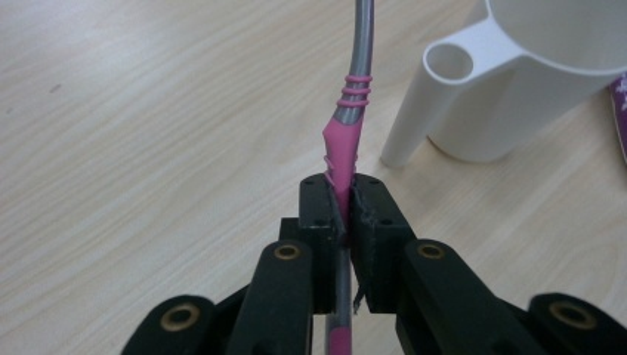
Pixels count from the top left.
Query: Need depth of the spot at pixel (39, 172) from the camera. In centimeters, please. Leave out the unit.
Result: 20.9
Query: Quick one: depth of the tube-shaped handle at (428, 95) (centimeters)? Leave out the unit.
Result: 13.9
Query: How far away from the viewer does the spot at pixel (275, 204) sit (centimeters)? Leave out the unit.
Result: 20.8
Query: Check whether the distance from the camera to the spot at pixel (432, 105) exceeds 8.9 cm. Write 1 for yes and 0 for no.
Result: 1
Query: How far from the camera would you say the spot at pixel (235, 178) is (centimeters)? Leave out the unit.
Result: 21.3
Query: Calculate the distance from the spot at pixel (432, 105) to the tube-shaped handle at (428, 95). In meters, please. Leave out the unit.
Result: 0.006
